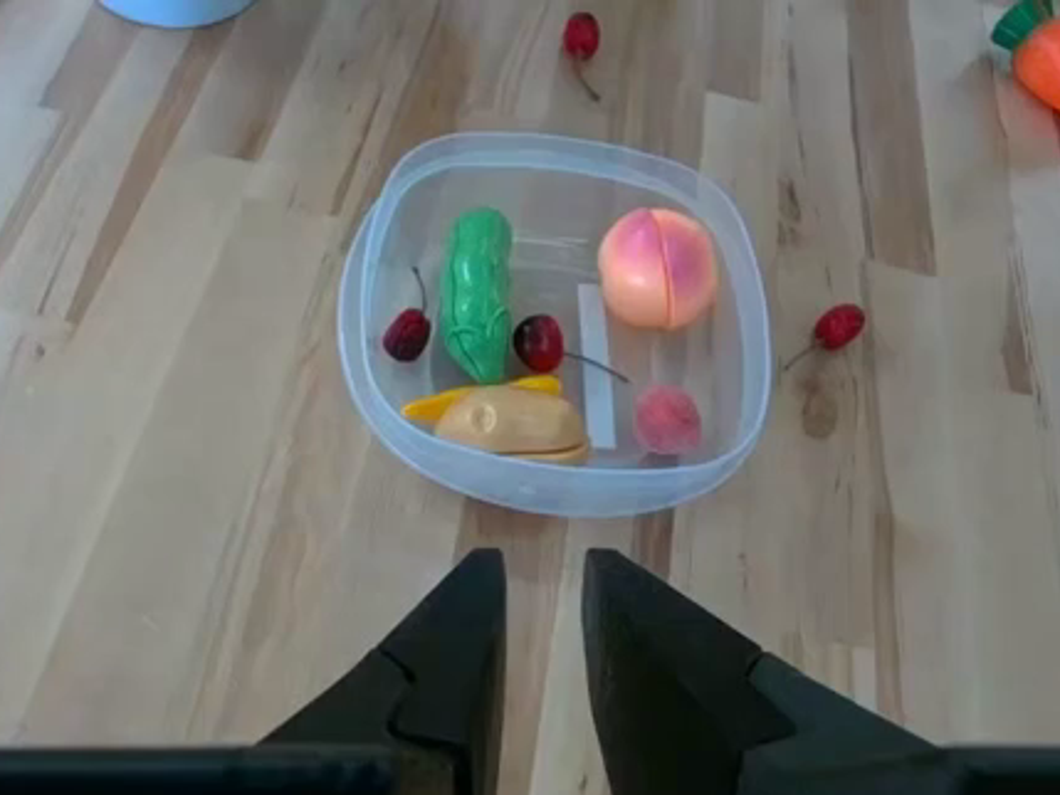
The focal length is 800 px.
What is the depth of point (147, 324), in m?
0.343
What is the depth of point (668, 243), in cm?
33.9
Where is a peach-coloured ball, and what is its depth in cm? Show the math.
Pixel: (658, 250)
Opposite edges: (599, 269), (715, 269)
Apparent size = 715 - 599 = 116 px
Actual size: about 5.0 cm
Distance from the camera = focal length * actual size / apparent size = 800 * 5.0 / 116 = 34.5 cm
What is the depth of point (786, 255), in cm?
40.9
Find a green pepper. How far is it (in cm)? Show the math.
Pixel: (475, 282)
Opposite edges: (443, 296), (507, 296)
Apparent size = 507 - 443 = 64 px
Actual size: about 2.7 cm
Distance from the camera = focal length * actual size / apparent size = 800 * 2.7 / 64 = 33.8 cm
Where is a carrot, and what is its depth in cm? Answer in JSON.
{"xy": [1058, 58], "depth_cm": 47.8}
